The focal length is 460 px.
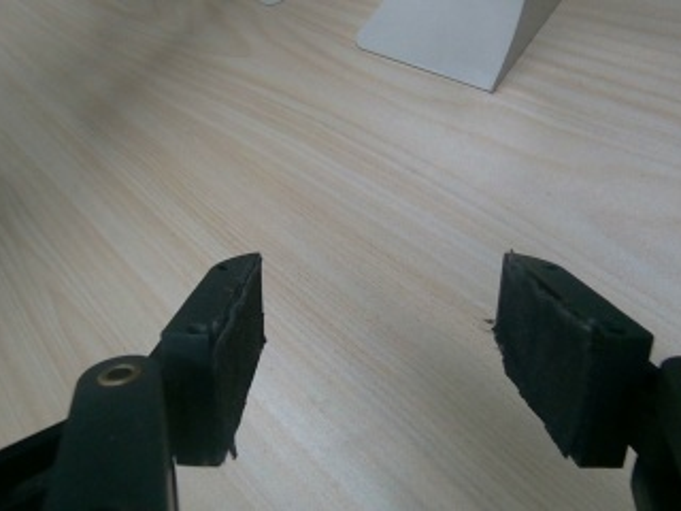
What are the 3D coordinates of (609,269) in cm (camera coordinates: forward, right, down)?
(16.2, 9.5, 0.5)

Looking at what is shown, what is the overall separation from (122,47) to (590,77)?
286mm

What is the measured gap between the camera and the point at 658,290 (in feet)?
0.508

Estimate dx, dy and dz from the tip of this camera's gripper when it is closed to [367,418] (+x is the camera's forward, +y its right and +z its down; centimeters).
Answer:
(5.7, 0.1, 5.3)

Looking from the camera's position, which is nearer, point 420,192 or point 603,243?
point 603,243

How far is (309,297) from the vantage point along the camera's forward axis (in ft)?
0.640

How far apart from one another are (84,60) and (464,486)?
0.347 meters

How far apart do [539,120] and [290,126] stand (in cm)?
11.7

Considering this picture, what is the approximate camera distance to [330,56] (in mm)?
245

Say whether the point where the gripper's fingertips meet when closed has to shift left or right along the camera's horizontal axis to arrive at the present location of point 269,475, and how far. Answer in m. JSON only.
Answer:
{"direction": "left", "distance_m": 0.035}

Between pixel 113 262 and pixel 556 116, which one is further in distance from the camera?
pixel 113 262

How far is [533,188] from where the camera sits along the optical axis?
18.3 centimetres

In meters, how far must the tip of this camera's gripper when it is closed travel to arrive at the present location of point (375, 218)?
0.090

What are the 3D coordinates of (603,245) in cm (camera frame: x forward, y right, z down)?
(16.6, 9.5, -0.3)

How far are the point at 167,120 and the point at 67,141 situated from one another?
7.6 cm

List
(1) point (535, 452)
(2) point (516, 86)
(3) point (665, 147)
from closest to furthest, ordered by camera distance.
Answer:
(1) point (535, 452) → (3) point (665, 147) → (2) point (516, 86)

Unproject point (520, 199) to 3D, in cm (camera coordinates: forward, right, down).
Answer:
(18.2, 7.1, -2.2)

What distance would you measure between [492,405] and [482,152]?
0.336ft

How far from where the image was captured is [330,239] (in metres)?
0.202

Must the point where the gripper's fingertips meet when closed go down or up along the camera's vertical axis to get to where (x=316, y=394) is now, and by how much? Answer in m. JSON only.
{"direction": "down", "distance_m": 0.047}

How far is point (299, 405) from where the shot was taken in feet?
0.586

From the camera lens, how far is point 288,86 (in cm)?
24.6

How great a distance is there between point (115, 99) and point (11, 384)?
0.176 meters

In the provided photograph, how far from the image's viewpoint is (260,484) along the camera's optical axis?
0.172 m

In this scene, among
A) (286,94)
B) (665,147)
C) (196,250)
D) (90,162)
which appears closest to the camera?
(665,147)

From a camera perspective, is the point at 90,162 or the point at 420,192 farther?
the point at 90,162

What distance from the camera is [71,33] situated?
1.114 feet
